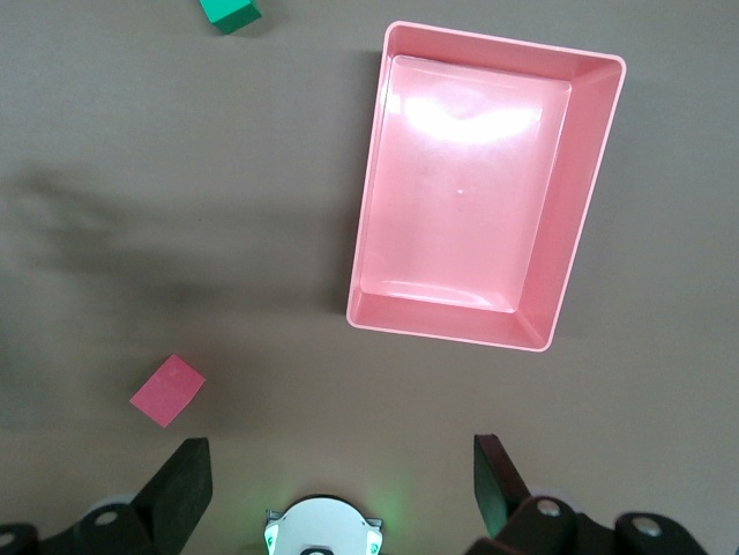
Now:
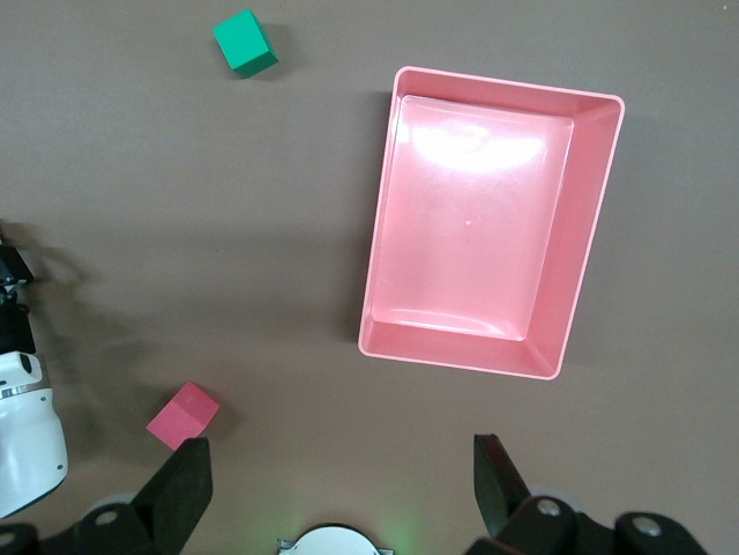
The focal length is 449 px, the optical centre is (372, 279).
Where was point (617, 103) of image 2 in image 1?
[618, 64]
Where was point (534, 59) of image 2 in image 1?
[532, 17]
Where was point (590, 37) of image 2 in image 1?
out of view
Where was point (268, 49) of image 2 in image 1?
[250, 2]
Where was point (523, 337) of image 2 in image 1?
[514, 309]
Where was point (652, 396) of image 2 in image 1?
[641, 368]
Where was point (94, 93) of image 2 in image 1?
[61, 47]
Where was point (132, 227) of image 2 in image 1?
[109, 194]
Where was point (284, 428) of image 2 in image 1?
[271, 401]
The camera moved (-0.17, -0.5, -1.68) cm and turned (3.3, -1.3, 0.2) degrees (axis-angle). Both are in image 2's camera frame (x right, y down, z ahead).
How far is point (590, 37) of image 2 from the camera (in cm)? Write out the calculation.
Same point in image 1: out of view, so can't triangulate
Depth ~ 53.5 cm
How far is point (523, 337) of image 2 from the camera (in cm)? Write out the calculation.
Same point in image 1: (514, 309)
Lens distortion: small
Without the rotation = (514, 309) rotated by (-3.3, 1.3, -0.2) degrees = (526, 335)
Shift in x = 526 - 523 = 3 px, too small to triangulate
Depth ~ 62.3 cm
